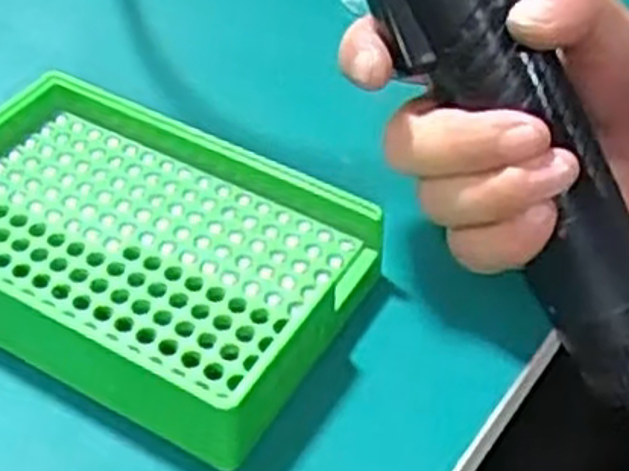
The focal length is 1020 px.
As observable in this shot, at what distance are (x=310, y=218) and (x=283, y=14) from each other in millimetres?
149

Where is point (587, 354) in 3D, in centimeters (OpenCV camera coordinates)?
(8.2, 3.6, 31.2)

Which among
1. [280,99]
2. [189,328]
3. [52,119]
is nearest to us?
[189,328]

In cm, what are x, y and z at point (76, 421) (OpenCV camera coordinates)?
(-6.8, 5.3, 30.0)

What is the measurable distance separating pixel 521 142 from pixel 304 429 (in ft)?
0.338

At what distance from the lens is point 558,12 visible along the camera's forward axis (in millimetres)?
278

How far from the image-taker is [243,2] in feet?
1.540

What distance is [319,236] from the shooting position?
333 mm

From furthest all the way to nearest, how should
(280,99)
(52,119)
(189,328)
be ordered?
(280,99) → (52,119) → (189,328)

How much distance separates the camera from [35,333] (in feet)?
0.978

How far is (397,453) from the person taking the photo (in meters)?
0.297

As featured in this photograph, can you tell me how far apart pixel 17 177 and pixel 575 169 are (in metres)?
0.184

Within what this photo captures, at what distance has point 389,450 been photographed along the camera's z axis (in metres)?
0.298

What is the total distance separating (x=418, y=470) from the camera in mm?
293

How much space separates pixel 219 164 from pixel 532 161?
0.116 meters

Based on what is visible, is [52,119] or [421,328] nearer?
[421,328]

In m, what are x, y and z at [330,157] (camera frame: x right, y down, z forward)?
(0.006, -0.030, 0.382)

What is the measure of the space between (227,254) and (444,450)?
0.089 m

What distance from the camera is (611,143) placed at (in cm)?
31.8

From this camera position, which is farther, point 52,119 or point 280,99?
point 280,99

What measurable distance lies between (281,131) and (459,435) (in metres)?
0.147

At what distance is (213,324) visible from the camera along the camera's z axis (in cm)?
30.6
